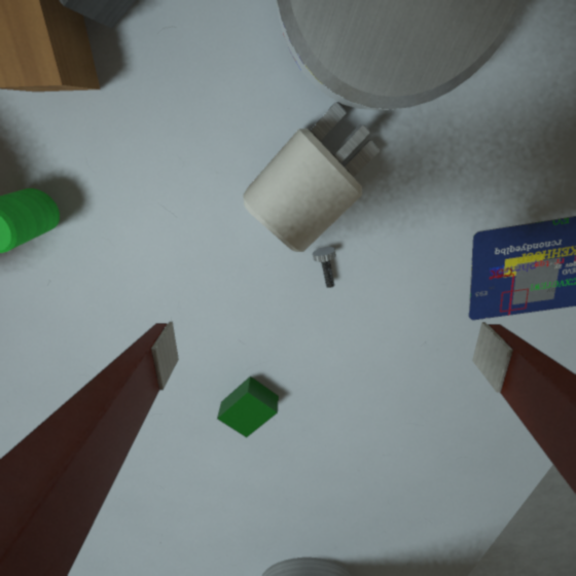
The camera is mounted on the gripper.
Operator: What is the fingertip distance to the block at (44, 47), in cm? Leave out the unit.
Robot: 14.3
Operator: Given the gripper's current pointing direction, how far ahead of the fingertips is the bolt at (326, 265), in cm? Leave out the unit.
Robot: 7.2
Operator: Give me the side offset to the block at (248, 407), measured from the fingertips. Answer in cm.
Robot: 3.8 to the left
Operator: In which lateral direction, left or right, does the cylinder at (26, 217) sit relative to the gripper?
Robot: left
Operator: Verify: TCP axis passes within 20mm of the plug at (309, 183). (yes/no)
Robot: no
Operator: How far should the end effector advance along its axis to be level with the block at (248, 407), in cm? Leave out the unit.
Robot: 6.8
